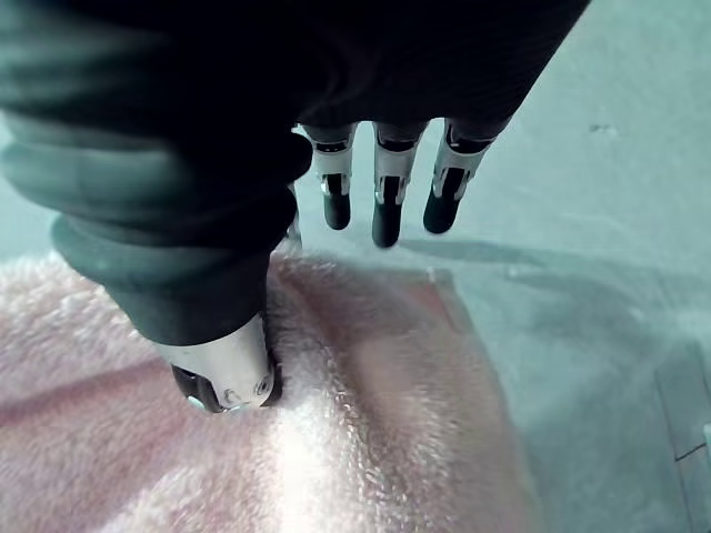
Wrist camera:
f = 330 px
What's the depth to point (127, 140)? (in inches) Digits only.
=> 1.6
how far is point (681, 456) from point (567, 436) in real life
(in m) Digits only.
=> 0.123
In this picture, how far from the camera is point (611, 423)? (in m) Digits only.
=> 0.235
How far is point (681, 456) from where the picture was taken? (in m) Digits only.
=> 0.252
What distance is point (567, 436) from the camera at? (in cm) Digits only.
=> 21.9
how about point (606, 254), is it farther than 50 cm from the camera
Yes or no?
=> no
